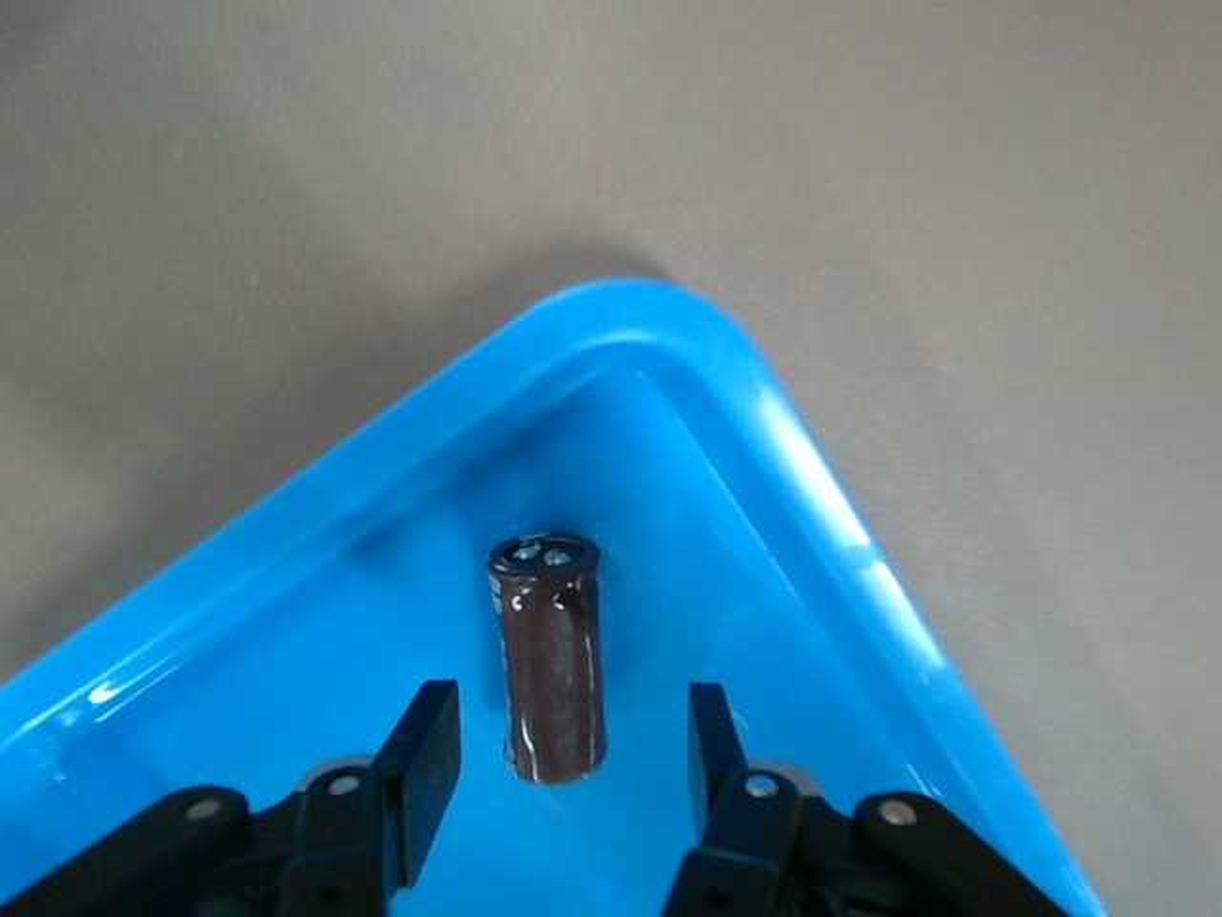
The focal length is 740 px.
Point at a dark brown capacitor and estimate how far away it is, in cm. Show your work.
Location: (550, 656)
Edges: (543, 533), (551, 785)
Apparent size = √((551 − 543)² + (785 − 533)²) = 252 px
Physical size ≈ 6.6 cm
Depth = focal length × physical size / apparent size = 740 × 6.6 / 252 = 19.4 cm
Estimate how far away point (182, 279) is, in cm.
18.5
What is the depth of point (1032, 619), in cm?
22.0
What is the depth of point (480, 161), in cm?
18.0
